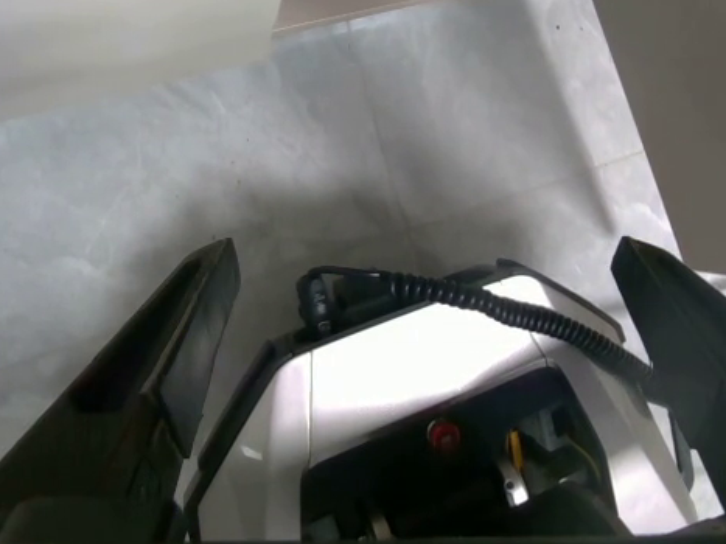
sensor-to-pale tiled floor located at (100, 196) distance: 573 mm
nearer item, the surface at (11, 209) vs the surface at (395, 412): The surface at (395, 412)
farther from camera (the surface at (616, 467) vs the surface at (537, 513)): The surface at (616, 467)
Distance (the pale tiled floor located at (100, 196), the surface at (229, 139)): 153 mm
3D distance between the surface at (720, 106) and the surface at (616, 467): 387 mm
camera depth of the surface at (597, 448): 493 mm
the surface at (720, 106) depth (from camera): 509 mm
